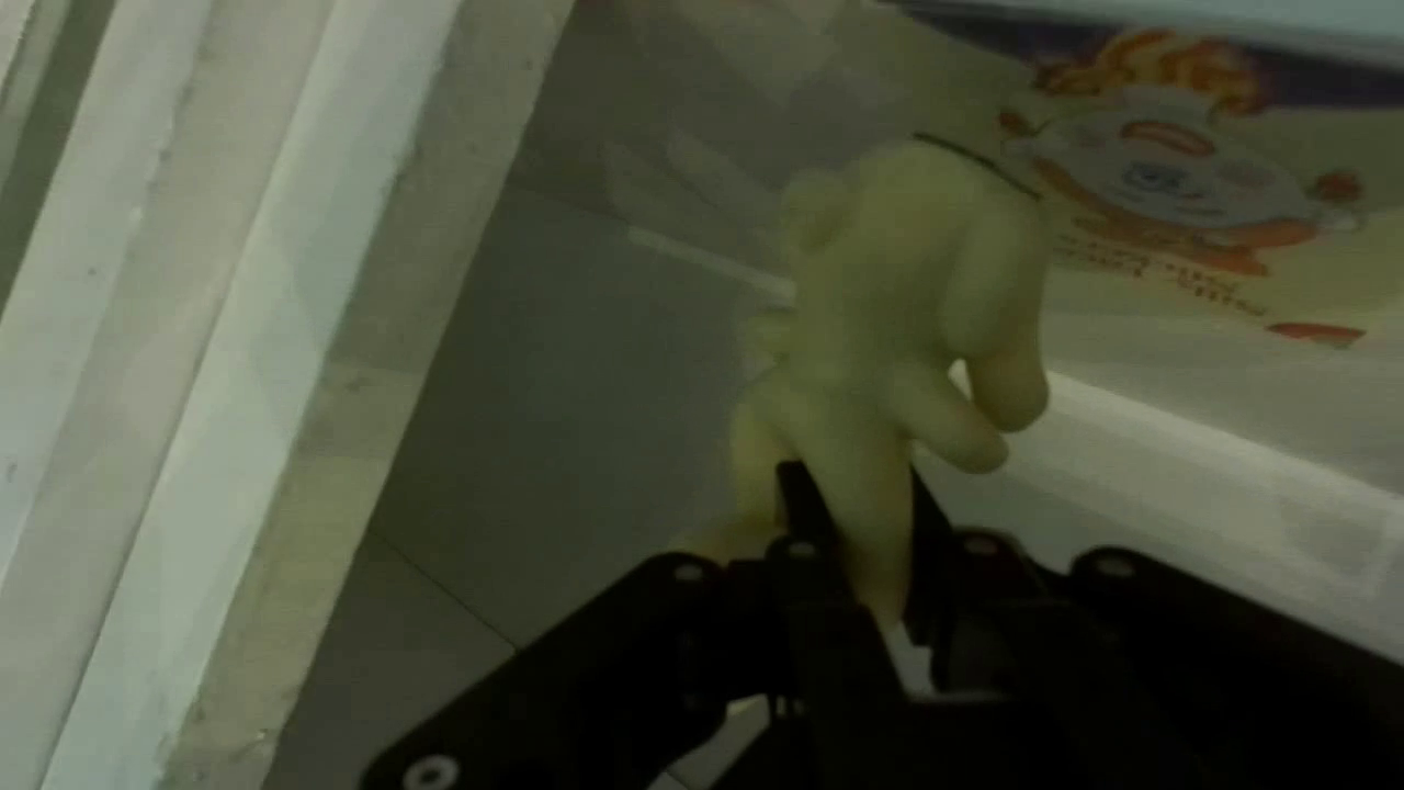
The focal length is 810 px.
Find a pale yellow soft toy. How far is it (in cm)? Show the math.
Pixel: (867, 295)
Endpoints: (846, 538), (958, 151)
Size in pixels = √((958 − 846)² + (538 − 151)²) = 403 px
Actual size ≈ 6.7 cm
Distance = focal length × actual size ÷ size in pixels = 810 × 6.7 ÷ 403 = 13.5 cm
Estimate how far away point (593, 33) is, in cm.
24.0
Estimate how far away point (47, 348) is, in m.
0.19
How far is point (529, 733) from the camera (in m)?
0.09
